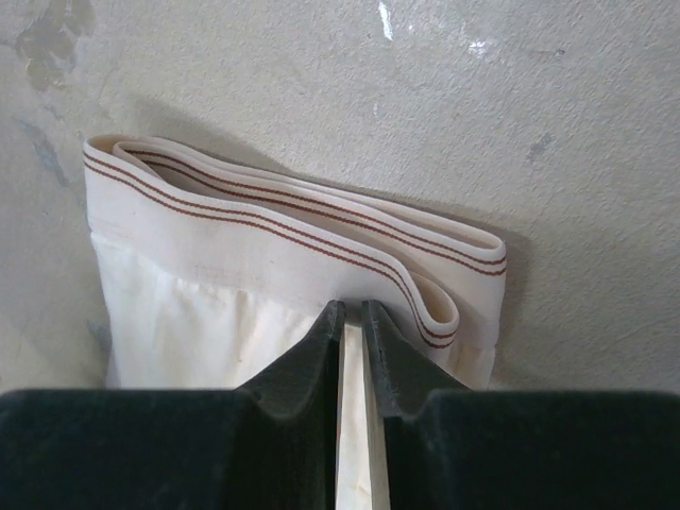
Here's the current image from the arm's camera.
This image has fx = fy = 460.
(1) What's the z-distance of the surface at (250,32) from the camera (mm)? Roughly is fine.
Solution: 146
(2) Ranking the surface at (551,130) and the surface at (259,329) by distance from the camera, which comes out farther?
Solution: surface at (259,329)
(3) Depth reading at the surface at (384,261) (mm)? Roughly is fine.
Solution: 136
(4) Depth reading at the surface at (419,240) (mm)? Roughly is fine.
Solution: 132
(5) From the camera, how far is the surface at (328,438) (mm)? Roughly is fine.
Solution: 92
